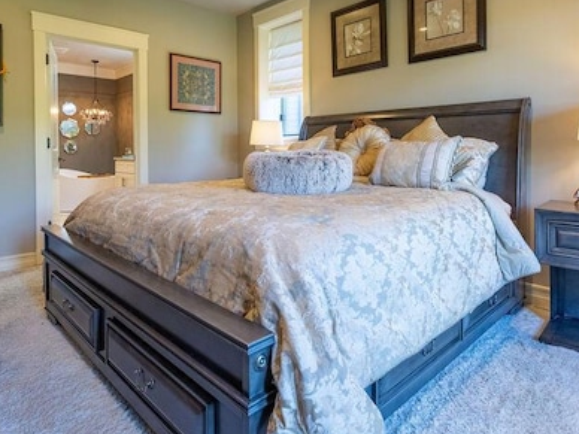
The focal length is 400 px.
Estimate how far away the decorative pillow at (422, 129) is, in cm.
298.4
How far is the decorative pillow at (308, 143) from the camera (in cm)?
340.6
